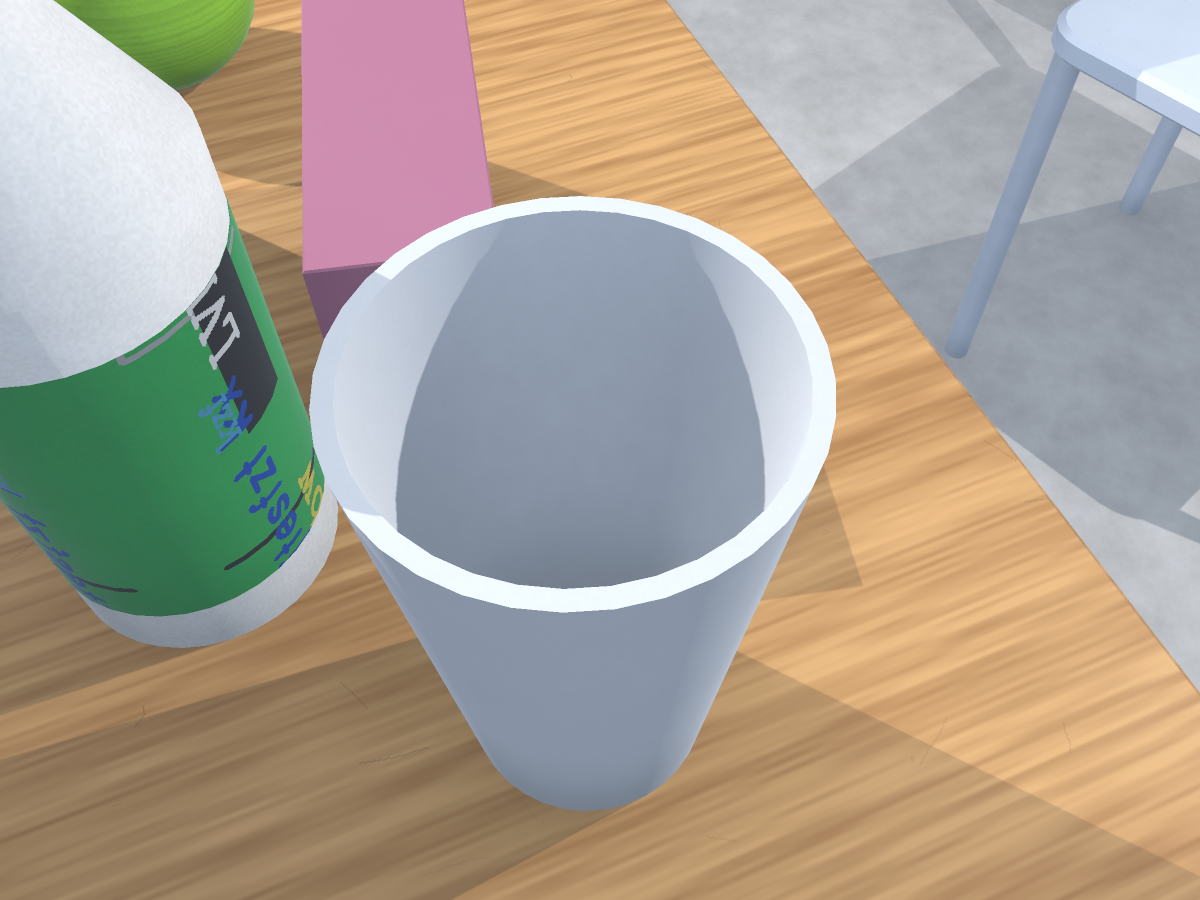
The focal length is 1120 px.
(1) What's the depth of the cup located at x=576, y=469 in this frame?
Solution: 20.9 cm
(2) whether pixel x=490, y=170 is farther from the viewer than pixel x=916, y=175
(Y/N)
Solution: N
(3) Please tell me the depth of pixel x=433, y=682 as seen from the camera.
Solution: 23.5 cm
(4) closest to cam between pixel x=993, y=508 and pixel x=181, y=199?
Solution: pixel x=181, y=199
(5) What is the distance between the camera and pixel x=557, y=475?
Solution: 21.0 cm
(6) Can you estimate how far the cup located at x=576, y=469 is from pixel x=916, y=175?
Solution: 151.1 cm
(7) is pixel x=739, y=470 closer than 30 cm to the camera
(Y/N)
Solution: Y
(8) Length of the straight line joining pixel x=993, y=508 and pixel x=433, y=682?
Solution: 13.2 cm
